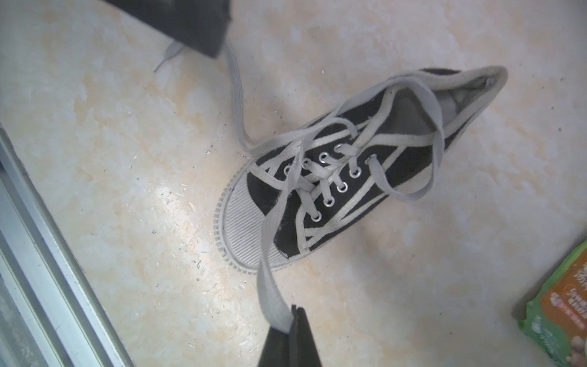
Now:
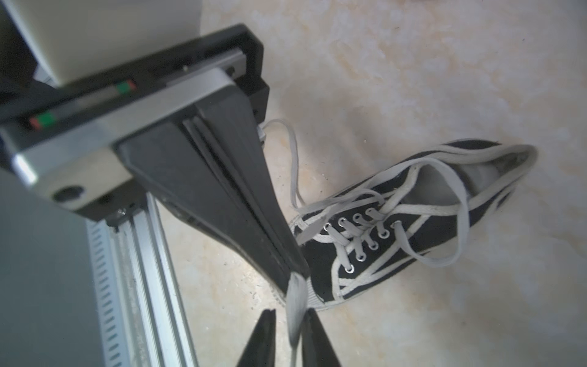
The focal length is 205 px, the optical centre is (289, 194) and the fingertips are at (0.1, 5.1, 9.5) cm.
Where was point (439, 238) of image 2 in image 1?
[409, 172]
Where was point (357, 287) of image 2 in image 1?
[325, 236]
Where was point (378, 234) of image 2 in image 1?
[350, 173]
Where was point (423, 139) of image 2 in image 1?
[383, 73]
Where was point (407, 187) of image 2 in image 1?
[383, 116]
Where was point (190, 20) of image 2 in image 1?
out of view
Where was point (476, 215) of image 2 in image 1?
[443, 147]
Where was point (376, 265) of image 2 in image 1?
[346, 209]
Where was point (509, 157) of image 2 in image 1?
[477, 82]
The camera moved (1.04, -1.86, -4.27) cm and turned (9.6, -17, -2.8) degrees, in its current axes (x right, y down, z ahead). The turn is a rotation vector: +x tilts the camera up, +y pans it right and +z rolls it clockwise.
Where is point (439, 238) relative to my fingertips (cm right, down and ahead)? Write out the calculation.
Match in image 1: (409, 172)
Lens distortion: small
Corrected for the turn = (409, 172) rotated by (-9.6, 17, 2.8) degrees = (511, 215)
Shift in x = 511 − 439 = 72 px
Pixels from centre = 511 − 289 = 222 px
Depth = (focal length × move right − pixels from centre × move ahead) / shift = (205 × 1.04 − 222 × (-4.27)) / 72 = (213.2 − (-947.94)) / 72 = 1161.14 / 72 = 16.1 cm
Right of the camera ≈ 11.8 cm
Down from the camera ≈ 3.1 cm
From the fingertips = (right, down, depth) − fingertips = (11.8, 3.1, 16.1) − (0.1, 5.1, 9.5) = (11.7, -2.0, 6.6) cm
Between the fingers? no
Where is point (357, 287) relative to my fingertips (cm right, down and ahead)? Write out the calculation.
Match in image 1: (325, 236)
Lens distortion: small
Corrected for the turn = (325, 236) rotated by (-9.6, 17, 2.8) degrees = (394, 284)
Shift in x = 394 − 357 = 37 px
Pixels from centre = 394 − 289 = 105 px
Depth = (focal length × move right − pixels from centre × move ahead) / shift = (205 × 1.04 − 105 × (-4.27)) / 37 = (213.2 − (-448.35)) / 37 = 661.55 / 37 = 17.9 cm
Right of the camera ≈ 6.0 cm
Down from the camera ≈ 7.6 cm
From the fingertips = (right, down, depth) − fingertips = (6.0, 7.6, 17.9) − (0.1, 5.1, 9.5) = (5.9, 2.5, 8.4) cm
Between the fingers? no
